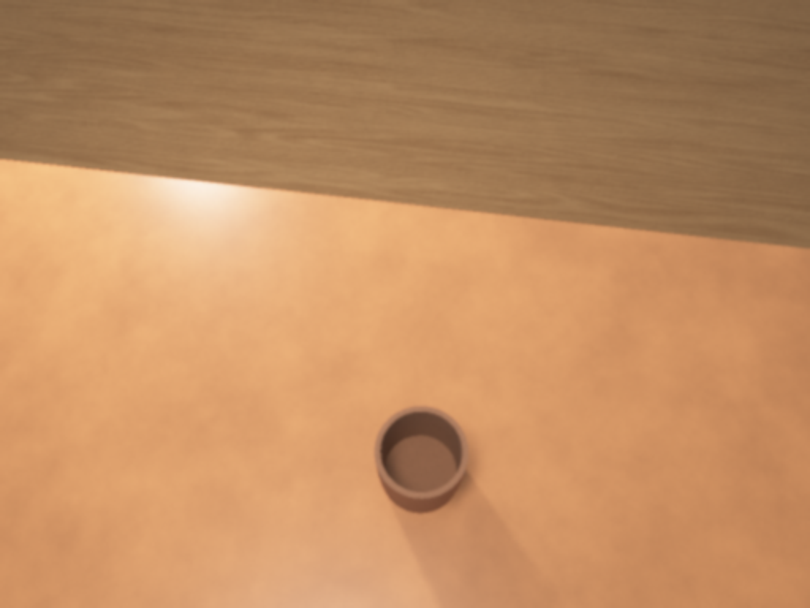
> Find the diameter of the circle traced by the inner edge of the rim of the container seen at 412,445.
about 5.7 centimeters
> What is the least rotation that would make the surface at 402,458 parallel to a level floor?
about 0 deg
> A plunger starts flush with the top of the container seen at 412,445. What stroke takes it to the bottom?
about 5.1 centimeters
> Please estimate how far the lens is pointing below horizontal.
about 62 deg
